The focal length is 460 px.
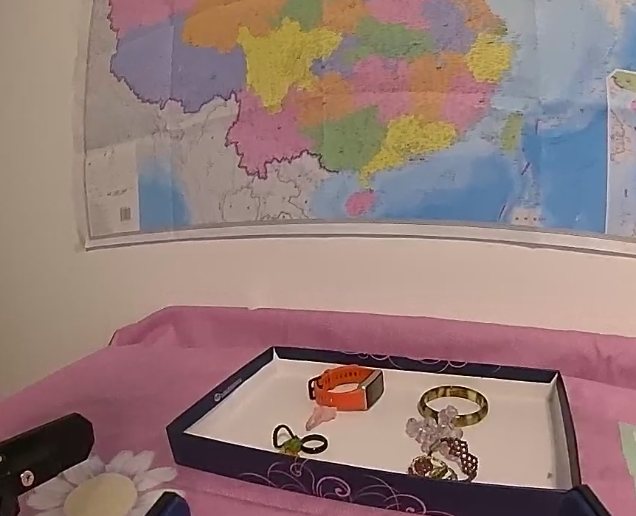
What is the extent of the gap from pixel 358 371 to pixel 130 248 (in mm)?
447

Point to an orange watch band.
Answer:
[346,388]

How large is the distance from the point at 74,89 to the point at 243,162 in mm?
420

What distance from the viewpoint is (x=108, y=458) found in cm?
32.5

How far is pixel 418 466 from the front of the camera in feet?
0.956

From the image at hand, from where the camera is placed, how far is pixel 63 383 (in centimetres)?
49.2

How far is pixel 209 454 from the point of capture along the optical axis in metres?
0.300

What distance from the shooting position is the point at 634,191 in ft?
1.308

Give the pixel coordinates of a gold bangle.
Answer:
(453,405)

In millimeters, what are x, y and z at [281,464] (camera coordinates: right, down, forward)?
(-26, 134, 275)

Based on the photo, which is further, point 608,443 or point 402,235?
point 402,235

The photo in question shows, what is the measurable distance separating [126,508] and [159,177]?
0.493m

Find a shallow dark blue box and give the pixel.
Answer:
[355,486]

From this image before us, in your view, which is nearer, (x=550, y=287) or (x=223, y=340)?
(x=550, y=287)

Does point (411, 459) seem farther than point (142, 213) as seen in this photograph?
No

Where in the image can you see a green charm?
(298, 440)

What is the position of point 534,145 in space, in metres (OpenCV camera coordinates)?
(0.224, -0.132, 0.438)

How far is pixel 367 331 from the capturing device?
0.521 metres

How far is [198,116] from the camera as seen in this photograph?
601 millimetres

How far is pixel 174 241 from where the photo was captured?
0.650 m

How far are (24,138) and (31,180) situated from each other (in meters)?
0.100
